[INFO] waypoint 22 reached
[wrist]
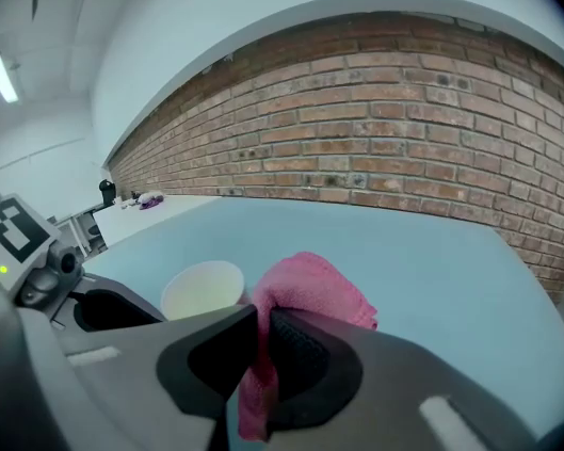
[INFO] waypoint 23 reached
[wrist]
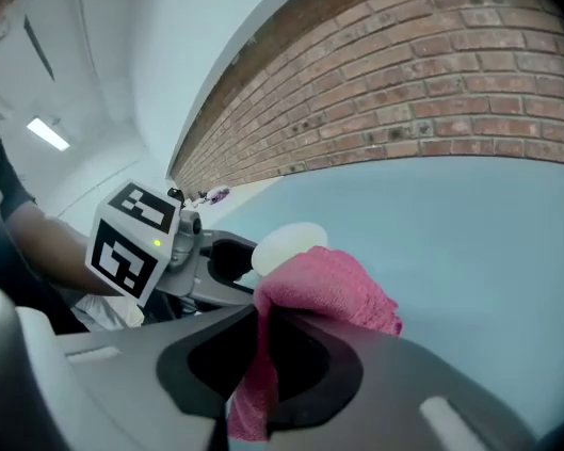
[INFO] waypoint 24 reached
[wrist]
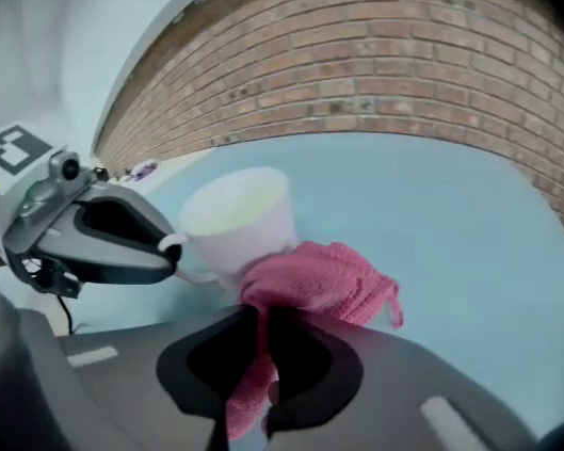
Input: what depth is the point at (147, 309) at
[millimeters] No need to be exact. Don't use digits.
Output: one hundred forty-four millimetres
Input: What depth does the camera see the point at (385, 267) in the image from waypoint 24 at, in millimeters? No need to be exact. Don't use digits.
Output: one hundred thirty-nine millimetres
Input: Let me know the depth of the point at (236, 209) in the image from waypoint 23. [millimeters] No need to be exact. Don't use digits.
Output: six hundred ninety-eight millimetres
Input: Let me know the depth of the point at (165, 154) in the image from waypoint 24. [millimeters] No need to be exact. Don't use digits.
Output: nine hundred forty-two millimetres
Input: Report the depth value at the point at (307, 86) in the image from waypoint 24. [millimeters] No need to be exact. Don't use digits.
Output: four hundred twenty-five millimetres
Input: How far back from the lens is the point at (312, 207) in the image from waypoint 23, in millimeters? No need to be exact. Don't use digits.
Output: four hundred twenty-one millimetres
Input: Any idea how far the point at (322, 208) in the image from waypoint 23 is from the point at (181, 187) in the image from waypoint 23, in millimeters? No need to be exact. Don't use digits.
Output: three thousand five hundred forty-one millimetres
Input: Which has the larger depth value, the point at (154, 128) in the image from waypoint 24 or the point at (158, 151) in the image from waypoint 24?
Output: the point at (158, 151) in the image from waypoint 24
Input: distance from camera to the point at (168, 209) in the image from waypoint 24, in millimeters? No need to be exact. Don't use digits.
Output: three hundred twenty-one millimetres
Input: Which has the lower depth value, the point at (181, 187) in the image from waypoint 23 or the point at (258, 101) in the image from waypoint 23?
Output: the point at (258, 101) in the image from waypoint 23
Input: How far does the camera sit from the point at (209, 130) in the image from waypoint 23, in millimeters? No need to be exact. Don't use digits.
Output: one thousand eighty-four millimetres
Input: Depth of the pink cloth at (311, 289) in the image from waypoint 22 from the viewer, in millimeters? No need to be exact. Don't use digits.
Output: one hundred millimetres
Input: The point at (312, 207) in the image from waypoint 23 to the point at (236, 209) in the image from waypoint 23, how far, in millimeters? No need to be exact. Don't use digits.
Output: three hundred ninety-nine millimetres
